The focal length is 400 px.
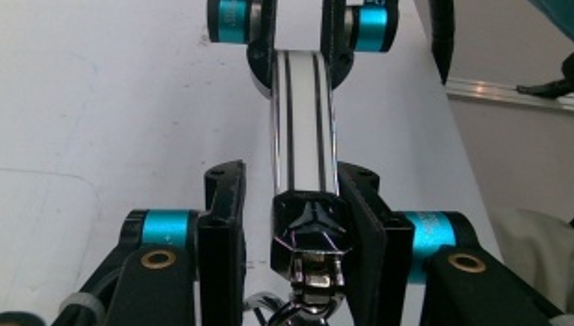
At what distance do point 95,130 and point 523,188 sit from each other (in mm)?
1027

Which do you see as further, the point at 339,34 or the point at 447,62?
the point at 447,62

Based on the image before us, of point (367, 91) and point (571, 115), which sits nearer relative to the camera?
point (367, 91)

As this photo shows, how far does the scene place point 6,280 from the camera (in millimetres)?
215

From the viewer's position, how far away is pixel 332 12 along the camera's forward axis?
13.2 cm

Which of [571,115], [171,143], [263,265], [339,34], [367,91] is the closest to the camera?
[339,34]

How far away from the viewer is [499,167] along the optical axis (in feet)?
3.466

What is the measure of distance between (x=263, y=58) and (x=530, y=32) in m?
1.542

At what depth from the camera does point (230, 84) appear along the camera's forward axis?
0.342 meters

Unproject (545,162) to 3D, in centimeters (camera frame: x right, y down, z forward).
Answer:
(65.0, -0.1, 108.2)

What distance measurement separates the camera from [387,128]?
327 millimetres

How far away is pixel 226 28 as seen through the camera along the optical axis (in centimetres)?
13.5

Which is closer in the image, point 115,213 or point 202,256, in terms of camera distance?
point 202,256

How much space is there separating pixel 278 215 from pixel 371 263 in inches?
0.92

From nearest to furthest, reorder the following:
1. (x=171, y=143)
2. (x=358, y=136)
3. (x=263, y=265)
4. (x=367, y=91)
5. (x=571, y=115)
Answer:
1. (x=263, y=265)
2. (x=171, y=143)
3. (x=358, y=136)
4. (x=367, y=91)
5. (x=571, y=115)

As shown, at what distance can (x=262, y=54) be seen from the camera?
0.443 feet

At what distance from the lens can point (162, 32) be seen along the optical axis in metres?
0.376

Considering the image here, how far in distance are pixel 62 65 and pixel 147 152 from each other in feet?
0.424

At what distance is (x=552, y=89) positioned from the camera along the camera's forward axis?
3.910ft

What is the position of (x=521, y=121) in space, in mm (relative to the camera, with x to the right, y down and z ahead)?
(635, -112, 1162)

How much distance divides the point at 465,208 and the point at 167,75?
25.4cm

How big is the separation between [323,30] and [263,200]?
152mm

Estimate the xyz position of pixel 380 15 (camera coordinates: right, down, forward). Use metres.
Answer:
(0.030, -0.048, 0.135)
